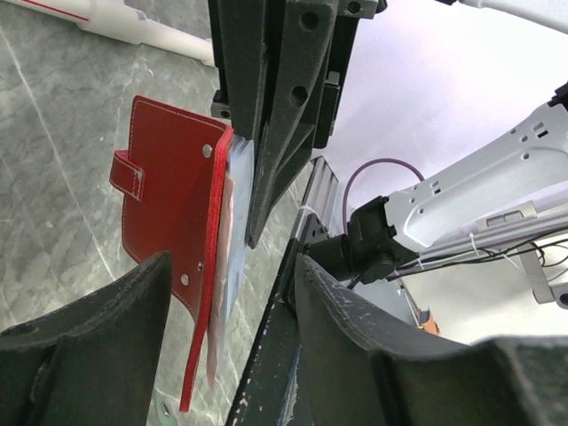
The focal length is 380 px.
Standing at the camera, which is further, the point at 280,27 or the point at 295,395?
the point at 295,395

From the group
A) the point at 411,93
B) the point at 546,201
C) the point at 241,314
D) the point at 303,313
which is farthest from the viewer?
the point at 546,201

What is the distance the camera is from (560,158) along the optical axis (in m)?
0.363

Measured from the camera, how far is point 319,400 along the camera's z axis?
0.318 feet

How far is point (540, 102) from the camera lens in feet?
2.099

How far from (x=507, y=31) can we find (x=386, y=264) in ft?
1.342

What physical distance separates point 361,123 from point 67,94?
534mm

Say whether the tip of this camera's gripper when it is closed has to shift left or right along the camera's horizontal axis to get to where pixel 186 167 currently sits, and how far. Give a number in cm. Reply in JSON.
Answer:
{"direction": "left", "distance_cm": 3.2}

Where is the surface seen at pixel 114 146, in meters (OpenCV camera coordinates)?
(-0.152, -0.059, 0.332)

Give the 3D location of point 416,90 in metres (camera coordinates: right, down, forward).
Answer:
(0.223, -0.207, 0.671)

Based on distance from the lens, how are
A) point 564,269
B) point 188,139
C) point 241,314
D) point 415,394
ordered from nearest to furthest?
point 415,394, point 188,139, point 241,314, point 564,269

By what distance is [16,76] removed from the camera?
27.2 centimetres

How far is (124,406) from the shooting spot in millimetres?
89

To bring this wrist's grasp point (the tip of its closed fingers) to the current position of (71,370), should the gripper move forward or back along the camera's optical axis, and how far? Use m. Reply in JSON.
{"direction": "back", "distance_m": 0.087}

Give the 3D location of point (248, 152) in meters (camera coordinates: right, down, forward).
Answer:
(-0.017, -0.028, 0.175)

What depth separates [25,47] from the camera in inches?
11.31

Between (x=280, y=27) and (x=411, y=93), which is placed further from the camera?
(x=411, y=93)

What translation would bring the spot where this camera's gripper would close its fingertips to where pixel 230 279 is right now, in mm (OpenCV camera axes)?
(-2, 8, 4)

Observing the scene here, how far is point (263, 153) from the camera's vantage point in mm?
192

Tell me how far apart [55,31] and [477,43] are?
583 mm

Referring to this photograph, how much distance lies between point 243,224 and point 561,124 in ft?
1.070

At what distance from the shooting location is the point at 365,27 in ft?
2.070

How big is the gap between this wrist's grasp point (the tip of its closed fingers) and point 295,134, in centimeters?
9.8

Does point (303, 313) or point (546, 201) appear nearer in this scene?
point (303, 313)

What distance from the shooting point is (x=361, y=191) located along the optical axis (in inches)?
31.94

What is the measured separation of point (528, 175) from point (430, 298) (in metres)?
0.740

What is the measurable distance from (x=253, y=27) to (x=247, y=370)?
32.0cm
